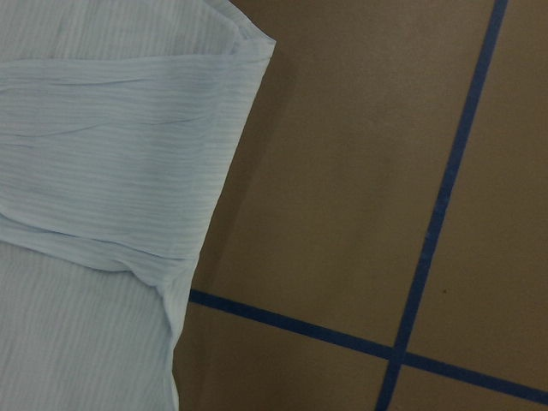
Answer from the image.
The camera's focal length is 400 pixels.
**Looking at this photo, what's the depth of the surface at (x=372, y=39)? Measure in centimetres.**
31 centimetres

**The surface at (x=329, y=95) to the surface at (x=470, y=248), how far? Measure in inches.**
6 inches

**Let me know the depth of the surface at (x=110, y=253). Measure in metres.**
0.30 metres

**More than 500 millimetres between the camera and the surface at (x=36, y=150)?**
no

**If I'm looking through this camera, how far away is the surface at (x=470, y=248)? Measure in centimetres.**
30 centimetres

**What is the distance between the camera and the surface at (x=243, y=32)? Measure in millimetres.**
308 millimetres

